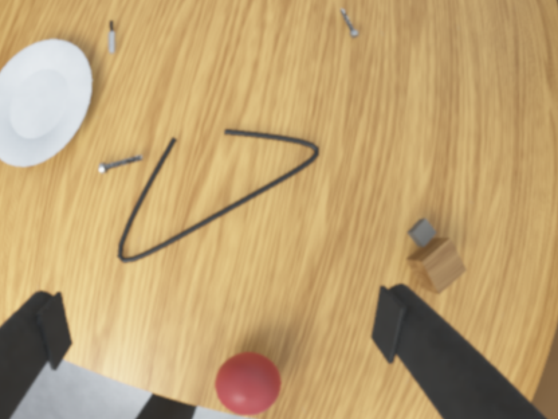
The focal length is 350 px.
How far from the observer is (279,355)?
0.303 meters

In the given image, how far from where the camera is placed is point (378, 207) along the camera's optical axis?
12.50 inches

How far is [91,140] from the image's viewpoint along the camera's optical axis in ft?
0.993

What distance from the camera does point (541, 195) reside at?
0.333 m

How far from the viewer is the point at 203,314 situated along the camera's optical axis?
0.987 ft

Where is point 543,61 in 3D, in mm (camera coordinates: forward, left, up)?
(347, -365, 189)

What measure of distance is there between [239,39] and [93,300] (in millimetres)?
296

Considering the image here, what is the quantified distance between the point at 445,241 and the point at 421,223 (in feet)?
0.097

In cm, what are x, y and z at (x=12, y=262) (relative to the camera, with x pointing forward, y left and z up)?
(28.9, 27.8, -5.9)

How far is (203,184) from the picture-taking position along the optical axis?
30.8cm

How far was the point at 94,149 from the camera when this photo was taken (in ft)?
0.992

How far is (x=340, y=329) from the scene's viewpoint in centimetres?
30.8
